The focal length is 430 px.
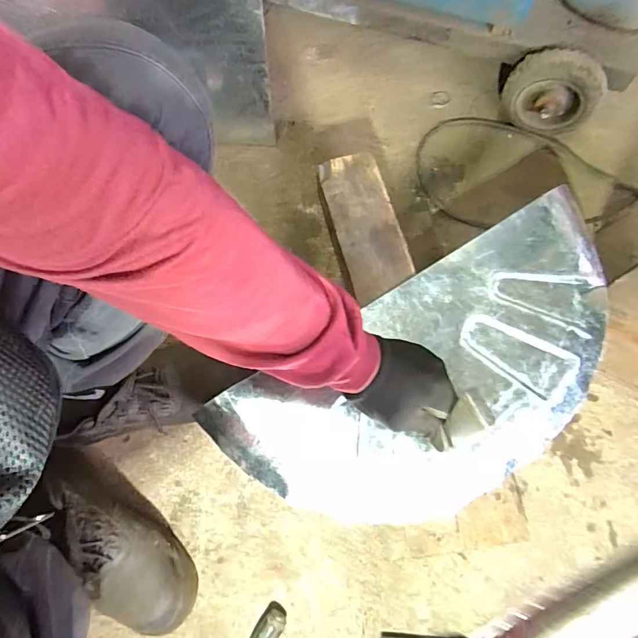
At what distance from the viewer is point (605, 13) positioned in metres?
0.666

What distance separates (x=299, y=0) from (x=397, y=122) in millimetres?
265

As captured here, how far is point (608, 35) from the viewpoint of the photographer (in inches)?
26.19

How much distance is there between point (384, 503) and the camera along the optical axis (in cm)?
50.4

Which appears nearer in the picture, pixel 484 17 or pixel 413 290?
pixel 413 290

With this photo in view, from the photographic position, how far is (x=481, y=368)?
531 millimetres

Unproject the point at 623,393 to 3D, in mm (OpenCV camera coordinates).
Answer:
(447, 109, 638)

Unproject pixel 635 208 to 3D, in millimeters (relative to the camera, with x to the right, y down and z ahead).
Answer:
(518, -181, 711)

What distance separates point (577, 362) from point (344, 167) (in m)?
0.400

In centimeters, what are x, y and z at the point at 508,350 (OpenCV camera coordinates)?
(23.2, 3.9, 53.2)

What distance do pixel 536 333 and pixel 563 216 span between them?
0.533 feet

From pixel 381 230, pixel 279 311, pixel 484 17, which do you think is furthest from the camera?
pixel 484 17

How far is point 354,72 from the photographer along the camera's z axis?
0.847m

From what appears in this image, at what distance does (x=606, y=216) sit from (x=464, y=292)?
356 mm

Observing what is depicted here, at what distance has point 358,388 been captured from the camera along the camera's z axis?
0.409 m

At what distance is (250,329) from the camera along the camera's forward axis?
33.2 cm

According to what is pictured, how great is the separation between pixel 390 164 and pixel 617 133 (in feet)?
1.316

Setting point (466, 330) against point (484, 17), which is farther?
point (484, 17)

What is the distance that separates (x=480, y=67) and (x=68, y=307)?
76.5 cm

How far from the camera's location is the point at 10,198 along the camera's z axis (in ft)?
0.636

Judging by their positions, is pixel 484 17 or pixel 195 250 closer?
pixel 195 250

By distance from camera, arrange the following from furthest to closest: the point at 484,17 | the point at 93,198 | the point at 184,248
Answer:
the point at 484,17 → the point at 184,248 → the point at 93,198

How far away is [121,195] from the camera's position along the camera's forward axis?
234mm
